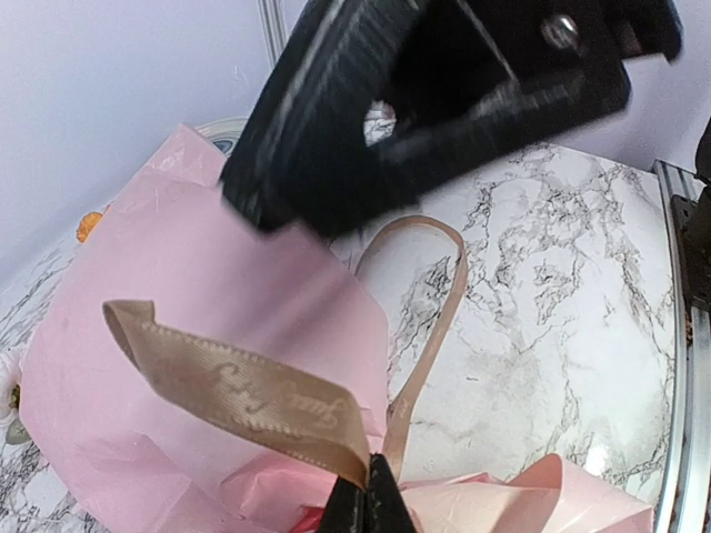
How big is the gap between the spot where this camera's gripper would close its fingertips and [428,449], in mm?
128

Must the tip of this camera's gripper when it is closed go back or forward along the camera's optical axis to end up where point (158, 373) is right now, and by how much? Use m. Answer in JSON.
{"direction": "back", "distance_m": 0.034}

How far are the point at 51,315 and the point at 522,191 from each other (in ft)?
1.42

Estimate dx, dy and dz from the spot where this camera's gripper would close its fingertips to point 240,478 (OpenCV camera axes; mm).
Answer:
(-48, 25, 31)

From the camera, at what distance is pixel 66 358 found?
0.456ft

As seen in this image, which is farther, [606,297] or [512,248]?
[512,248]

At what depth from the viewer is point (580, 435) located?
193 mm

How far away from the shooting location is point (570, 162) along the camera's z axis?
1.406 ft

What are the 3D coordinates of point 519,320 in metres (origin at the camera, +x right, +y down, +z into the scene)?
(0.118, 0.035, 0.265)

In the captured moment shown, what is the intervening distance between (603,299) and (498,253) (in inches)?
4.03

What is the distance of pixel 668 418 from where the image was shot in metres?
0.19

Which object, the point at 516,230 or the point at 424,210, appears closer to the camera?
the point at 516,230

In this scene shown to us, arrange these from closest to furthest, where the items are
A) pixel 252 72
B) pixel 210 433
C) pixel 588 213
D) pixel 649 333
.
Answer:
pixel 210 433, pixel 649 333, pixel 588 213, pixel 252 72

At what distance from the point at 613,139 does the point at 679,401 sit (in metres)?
0.44

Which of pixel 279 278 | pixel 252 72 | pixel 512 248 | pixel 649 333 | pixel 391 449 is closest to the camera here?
pixel 279 278

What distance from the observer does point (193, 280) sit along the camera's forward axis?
16.2 cm

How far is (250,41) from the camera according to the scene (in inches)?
24.69

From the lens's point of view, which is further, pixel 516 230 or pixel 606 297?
pixel 516 230

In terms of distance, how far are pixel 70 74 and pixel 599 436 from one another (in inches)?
28.16

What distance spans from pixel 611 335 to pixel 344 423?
260 millimetres

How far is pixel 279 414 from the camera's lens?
66 mm

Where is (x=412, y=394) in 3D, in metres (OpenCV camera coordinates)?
(0.032, 0.078, 0.232)

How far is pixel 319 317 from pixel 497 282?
0.17m

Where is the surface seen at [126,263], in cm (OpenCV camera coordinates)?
(-11.6, -0.5, 15.9)

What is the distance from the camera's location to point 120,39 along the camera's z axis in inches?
16.37

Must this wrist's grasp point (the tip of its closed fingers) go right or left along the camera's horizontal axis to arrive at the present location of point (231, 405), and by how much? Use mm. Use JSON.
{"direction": "left", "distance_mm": 25}

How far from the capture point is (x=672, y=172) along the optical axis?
16.42 inches
